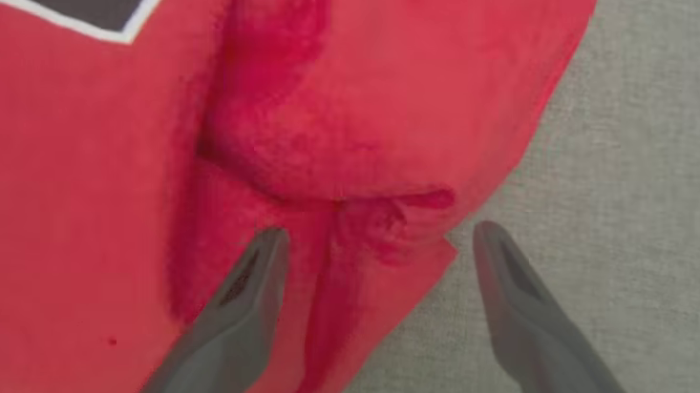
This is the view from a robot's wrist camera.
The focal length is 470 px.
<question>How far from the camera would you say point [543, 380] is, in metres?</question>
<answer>I'd say 0.068 metres.</answer>
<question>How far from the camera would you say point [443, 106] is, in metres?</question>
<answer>I'd say 0.145 metres.</answer>
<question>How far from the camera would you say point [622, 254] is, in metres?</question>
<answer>I'd say 0.150 metres.</answer>
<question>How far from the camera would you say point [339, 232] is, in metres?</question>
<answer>I'd say 0.146 metres.</answer>
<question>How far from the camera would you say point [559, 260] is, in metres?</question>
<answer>I'd say 0.151 metres.</answer>
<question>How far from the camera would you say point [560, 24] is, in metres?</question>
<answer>I'd say 0.174 metres.</answer>
